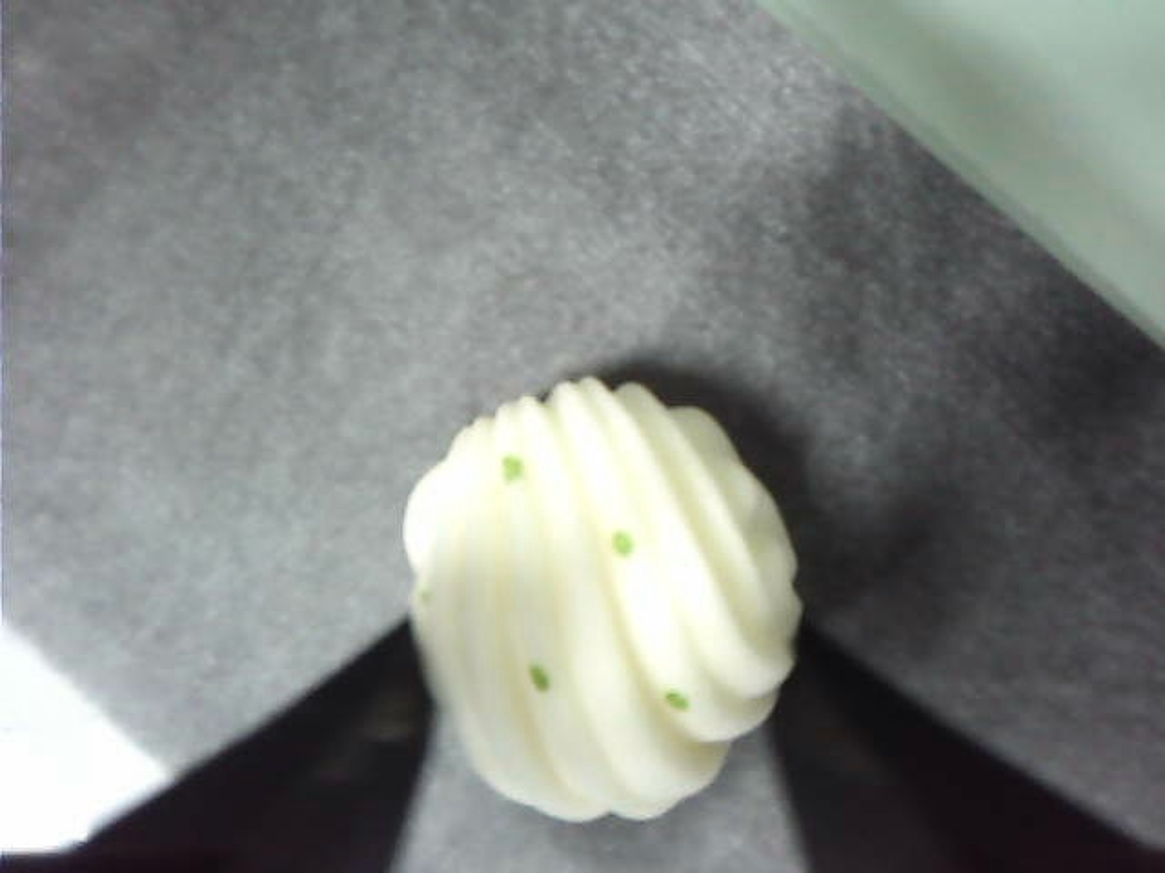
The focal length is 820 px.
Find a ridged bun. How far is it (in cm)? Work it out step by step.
Position in the image: (601, 544)
Edge pixels: (532, 398), (679, 801)
Size in pixels = sqrt((679 - 532)^2 + (801 - 398)^2) = 429 px
Actual size ≈ 5.1 cm
Depth = focal length * actual size / size in pixels = 820 * 5.1 / 429 = 9.7 cm
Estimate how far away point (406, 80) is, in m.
0.12
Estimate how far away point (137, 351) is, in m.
0.13
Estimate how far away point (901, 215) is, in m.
0.11
